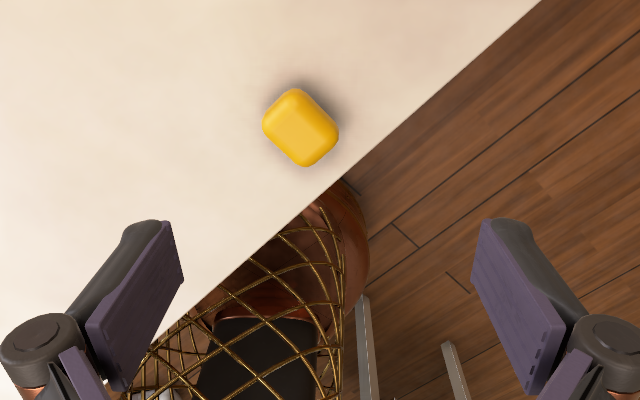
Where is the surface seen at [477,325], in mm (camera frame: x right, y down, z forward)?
(539, 430, 1420)

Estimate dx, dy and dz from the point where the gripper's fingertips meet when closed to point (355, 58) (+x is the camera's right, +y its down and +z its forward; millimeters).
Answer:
(20, -102, 117)

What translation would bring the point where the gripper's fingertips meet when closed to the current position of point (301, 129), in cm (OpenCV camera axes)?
(-1.3, -5.8, 11.3)

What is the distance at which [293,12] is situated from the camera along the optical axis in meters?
0.240

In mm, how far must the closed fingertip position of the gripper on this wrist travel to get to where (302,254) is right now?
697

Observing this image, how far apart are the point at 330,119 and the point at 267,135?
40 mm

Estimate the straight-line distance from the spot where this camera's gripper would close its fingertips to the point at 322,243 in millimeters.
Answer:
751

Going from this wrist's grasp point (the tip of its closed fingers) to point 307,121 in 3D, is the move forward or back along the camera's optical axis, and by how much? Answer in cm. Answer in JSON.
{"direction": "forward", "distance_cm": 11.1}

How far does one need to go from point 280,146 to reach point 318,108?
33mm

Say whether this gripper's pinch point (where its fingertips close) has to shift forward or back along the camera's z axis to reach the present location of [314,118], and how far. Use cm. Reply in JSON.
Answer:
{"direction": "forward", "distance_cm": 11.2}

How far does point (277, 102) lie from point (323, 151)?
0.133ft

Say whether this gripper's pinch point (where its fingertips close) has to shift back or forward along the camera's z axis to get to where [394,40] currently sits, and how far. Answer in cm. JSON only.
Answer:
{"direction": "forward", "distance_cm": 11.1}

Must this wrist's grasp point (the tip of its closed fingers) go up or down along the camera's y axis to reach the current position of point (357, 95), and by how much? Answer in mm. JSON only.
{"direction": "up", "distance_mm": 82}

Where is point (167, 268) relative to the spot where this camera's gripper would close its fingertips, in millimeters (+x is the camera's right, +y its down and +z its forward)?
(-49, 5, -6)

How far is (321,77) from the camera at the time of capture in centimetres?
25.8

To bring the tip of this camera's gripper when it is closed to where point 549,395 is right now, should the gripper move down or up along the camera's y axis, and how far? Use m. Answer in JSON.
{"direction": "down", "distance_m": 0.020}

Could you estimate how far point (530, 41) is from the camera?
95.5 centimetres

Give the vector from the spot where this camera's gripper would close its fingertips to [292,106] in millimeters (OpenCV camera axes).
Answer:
(-18, -71, 107)

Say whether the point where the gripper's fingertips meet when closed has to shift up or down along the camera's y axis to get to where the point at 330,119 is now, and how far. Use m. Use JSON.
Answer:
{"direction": "up", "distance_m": 0.066}

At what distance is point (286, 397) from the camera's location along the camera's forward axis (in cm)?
90.5
